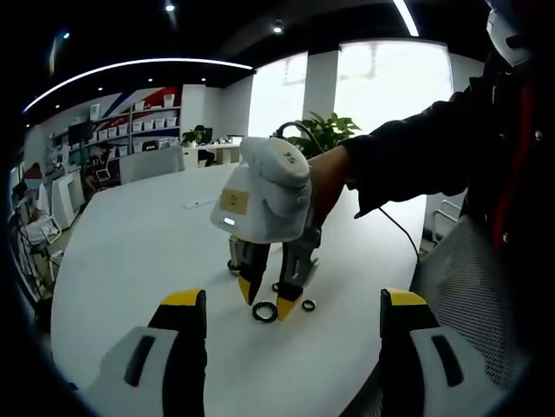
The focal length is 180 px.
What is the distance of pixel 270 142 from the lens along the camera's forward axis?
106mm

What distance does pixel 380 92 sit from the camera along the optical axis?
6.341 ft

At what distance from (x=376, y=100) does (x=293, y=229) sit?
2752 millimetres

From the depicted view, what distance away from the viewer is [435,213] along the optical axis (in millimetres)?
1041

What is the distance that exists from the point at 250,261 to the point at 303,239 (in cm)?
7.8

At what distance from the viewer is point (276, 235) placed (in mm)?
123

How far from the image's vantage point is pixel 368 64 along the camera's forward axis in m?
1.87

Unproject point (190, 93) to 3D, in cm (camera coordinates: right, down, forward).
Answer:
(-282.0, -341.5, 387.8)

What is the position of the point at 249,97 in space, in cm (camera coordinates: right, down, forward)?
(-98.9, -287.8, 388.0)

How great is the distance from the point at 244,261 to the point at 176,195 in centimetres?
53.5

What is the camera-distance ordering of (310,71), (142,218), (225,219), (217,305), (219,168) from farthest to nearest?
(310,71) > (219,168) > (142,218) > (217,305) > (225,219)

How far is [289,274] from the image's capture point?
0.18m

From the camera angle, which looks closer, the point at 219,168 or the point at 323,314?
the point at 323,314

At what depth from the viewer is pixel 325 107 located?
257.0cm

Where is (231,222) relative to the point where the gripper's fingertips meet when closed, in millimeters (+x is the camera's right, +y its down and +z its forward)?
(-42, -52, 6)

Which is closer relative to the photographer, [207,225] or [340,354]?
[340,354]

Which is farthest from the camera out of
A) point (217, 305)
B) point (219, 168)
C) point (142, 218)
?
point (219, 168)

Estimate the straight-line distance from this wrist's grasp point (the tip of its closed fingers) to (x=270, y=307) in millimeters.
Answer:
136

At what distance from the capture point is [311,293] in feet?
0.85

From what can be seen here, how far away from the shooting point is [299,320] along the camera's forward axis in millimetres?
212

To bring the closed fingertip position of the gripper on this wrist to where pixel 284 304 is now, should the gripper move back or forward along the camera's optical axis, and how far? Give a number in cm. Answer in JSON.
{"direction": "forward", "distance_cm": 7.5}

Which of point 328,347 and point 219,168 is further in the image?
point 219,168

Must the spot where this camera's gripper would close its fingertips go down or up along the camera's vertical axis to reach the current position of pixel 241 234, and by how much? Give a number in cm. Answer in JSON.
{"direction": "up", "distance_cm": 4.4}

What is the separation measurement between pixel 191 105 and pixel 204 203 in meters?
5.29

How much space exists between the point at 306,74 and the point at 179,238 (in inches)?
135.08

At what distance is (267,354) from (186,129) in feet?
18.39

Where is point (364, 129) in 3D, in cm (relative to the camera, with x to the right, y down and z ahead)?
(108.6, -119.7, 227.7)
